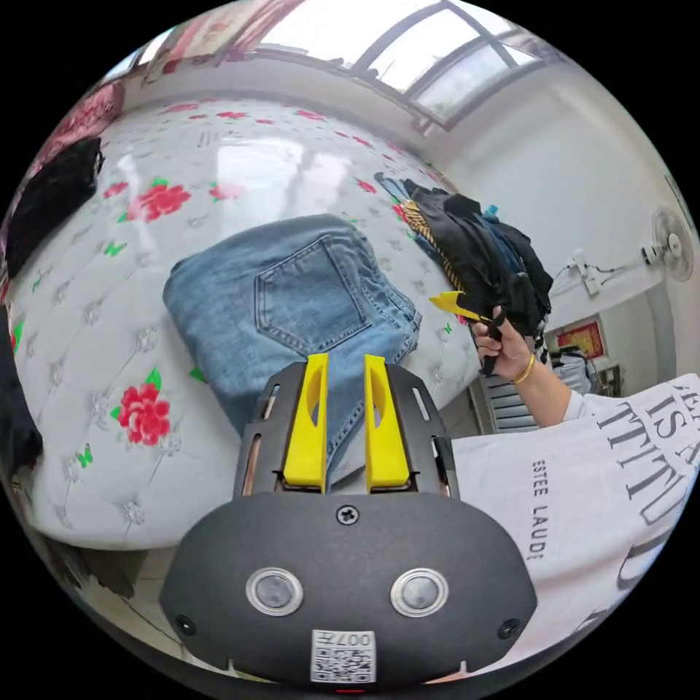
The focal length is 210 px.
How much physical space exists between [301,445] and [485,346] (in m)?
0.32

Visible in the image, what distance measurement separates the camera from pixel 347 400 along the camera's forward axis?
8.53 inches

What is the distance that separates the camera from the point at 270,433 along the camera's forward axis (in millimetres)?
72

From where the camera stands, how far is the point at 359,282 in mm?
263

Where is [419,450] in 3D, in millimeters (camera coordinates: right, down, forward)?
(25, 35, 69)

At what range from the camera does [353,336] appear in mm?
244

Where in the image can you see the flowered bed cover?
(109, 350)

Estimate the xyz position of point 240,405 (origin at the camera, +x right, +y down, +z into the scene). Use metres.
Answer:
(-0.106, 0.047, 0.173)

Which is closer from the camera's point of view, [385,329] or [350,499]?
[350,499]

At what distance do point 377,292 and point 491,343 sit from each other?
193mm

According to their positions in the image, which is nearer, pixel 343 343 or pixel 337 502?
pixel 337 502

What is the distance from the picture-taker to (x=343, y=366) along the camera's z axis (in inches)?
8.67

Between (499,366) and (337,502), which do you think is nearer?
(337,502)

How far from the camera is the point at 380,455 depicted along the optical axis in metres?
0.07

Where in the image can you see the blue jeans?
(292,314)

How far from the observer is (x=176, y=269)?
0.556 ft

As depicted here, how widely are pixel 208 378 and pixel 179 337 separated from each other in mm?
73

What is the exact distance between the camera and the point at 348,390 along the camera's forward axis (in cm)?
21.7
